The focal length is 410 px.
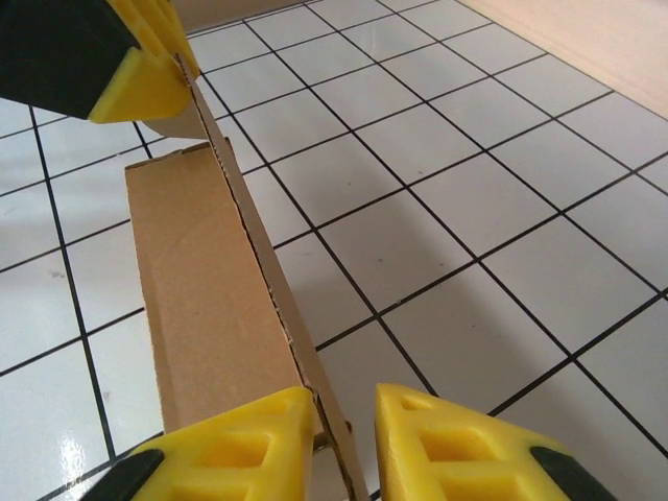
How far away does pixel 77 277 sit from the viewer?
34.2 centimetres

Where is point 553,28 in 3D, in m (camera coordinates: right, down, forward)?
(0.275, -0.282, 0.510)

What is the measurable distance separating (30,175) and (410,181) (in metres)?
0.385

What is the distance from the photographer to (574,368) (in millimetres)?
286

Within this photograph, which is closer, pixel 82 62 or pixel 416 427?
pixel 416 427

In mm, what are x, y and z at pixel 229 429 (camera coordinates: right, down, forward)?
(-18, 30, 71)

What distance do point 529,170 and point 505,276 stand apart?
0.133m

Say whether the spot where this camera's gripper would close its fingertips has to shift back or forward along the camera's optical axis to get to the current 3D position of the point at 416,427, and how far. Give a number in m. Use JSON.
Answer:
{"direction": "back", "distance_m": 0.023}

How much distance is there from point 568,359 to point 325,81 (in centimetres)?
39.7

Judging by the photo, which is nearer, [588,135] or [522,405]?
[522,405]

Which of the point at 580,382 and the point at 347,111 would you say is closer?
the point at 580,382

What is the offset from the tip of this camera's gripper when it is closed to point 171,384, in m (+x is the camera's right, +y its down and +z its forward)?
(-0.053, 0.007, 0.037)

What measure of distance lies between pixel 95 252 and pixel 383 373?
0.266m

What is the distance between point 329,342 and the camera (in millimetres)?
304

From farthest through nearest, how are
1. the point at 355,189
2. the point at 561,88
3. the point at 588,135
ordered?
the point at 561,88 → the point at 588,135 → the point at 355,189

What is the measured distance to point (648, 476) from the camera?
9.71 inches

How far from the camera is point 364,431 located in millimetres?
266

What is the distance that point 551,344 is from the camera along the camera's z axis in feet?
0.975

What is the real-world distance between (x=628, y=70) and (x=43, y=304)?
62.6 cm

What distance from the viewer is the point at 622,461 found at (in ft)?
0.825

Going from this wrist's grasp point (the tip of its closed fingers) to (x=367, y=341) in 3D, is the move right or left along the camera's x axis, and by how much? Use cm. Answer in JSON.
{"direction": "right", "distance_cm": 2.3}

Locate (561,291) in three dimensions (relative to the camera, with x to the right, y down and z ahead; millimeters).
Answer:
(179, 29, 323)

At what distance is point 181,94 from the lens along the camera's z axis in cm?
16.5

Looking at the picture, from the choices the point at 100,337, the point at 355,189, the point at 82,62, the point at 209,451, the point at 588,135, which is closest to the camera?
the point at 209,451

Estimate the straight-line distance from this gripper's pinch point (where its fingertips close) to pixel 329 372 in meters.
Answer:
0.203

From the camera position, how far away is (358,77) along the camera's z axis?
0.506 meters

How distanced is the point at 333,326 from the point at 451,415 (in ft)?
0.788
